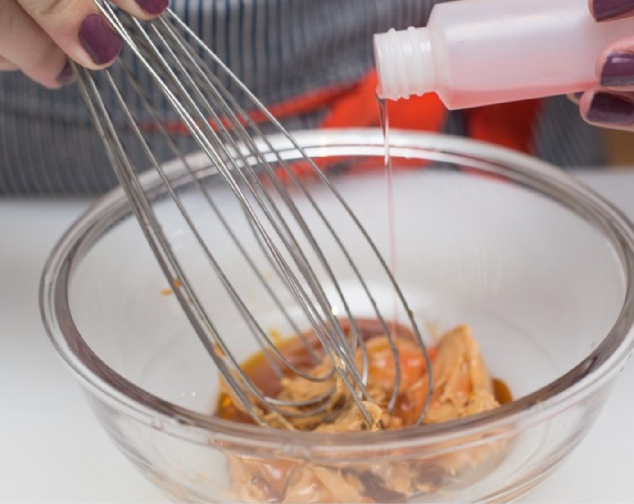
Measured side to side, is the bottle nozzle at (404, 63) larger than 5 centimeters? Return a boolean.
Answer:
false
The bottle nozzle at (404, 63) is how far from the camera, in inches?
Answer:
16.2 inches
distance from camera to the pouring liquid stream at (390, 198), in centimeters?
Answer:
48.1 centimeters
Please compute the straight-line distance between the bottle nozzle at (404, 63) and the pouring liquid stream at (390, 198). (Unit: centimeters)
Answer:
7.9 centimeters
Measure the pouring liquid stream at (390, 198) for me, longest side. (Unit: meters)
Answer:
0.077 meters
